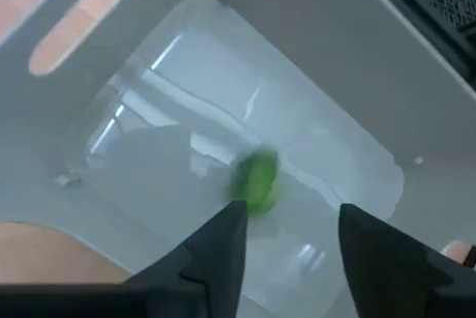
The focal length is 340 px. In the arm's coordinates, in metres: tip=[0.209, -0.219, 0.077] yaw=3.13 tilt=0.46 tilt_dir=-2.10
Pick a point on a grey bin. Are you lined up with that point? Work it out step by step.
Grey bin: at (238, 60)
Where the gripper would land: (251, 197)
Gap right in the picture ≈ -0.006 m
Gap up in the picture ≈ 0.077 m
Picture right, in the arm's axes = (cos(yaw), sin(yaw)) = (cos(3.13), sin(3.13)) = (-1.000, 0.012)
Picture up, in the arm's axes = (-sin(yaw), cos(yaw)) = (-0.012, -1.000)
Move = gap right × picture right + gap up × picture up = -0.006 × (-1.000, 0.012) + 0.077 × (-0.012, -1.000) = (0.005, -0.077) m
New position = tip + move = (0.209, -0.219) + (0.005, -0.077) = (0.214, -0.296) m
Length of the move = √(0.005² + (-0.077)²) = 0.077 m
Lined up (within 0.02 m)? 0.077 ≥ 0.02, so no
